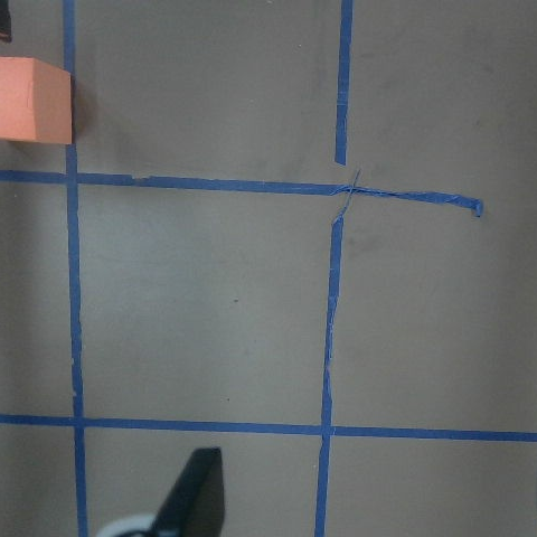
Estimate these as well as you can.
hmm, the small orange matte foam cube @ <25, 92>... left of my hand or right?
The small orange matte foam cube @ <25, 92>? left.

Would the jaws have to travel up or down in the wrist-cam image to be aimed directly at the small orange matte foam cube @ <25, 92>?
The gripper should go up.

